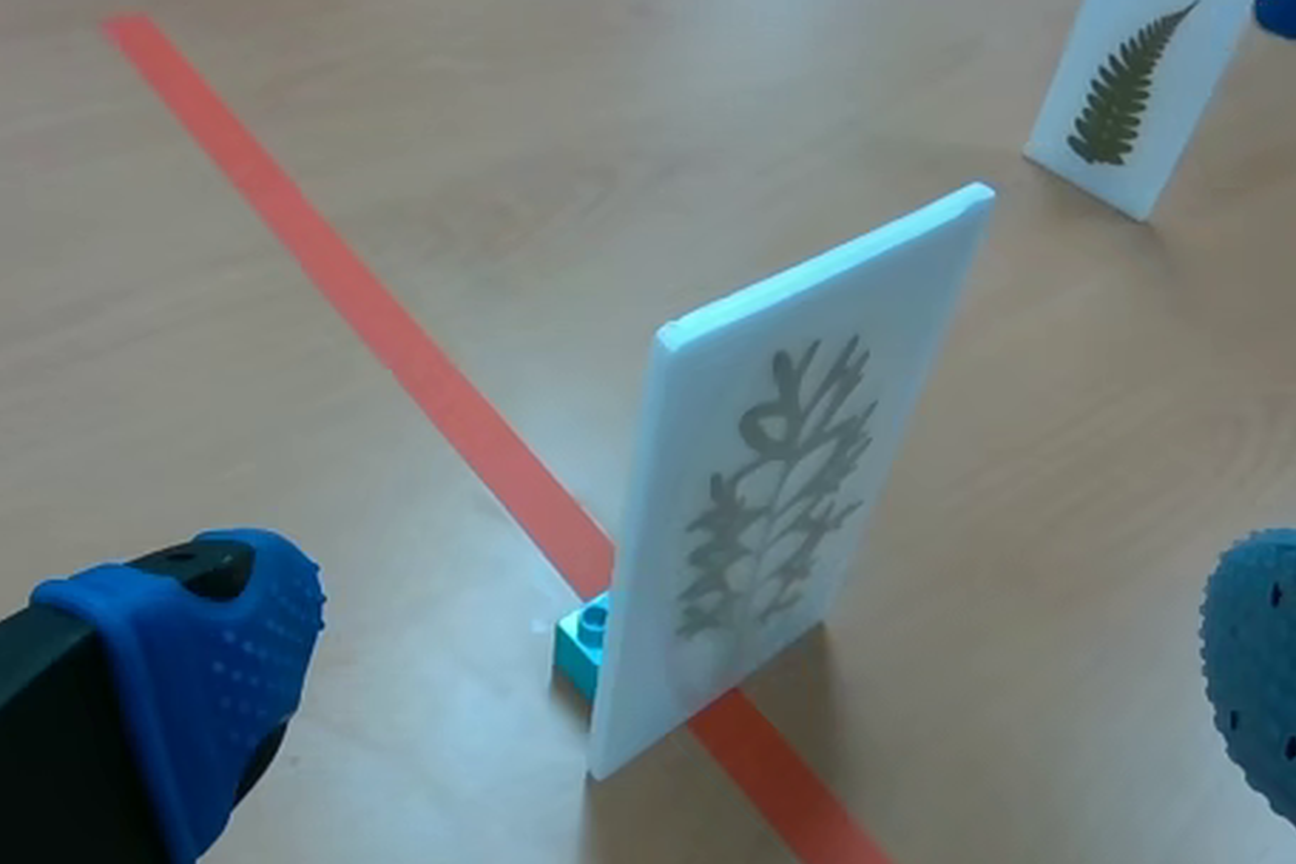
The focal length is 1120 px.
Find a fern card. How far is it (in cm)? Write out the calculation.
Position in the image: (1166, 7)
Opposite edges: (1073, 37), (1209, 95)
Apparent size = sqrt((1209 - 1073)**2 + (95 - 37)**2) = 148 px
Real size ~ 6.0 cm
Distance = focal length * real size / apparent size = 1120 * 6.0 / 148 = 45.4 cm
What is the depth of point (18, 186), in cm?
38.8
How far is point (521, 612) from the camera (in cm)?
31.5
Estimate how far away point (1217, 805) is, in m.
0.308
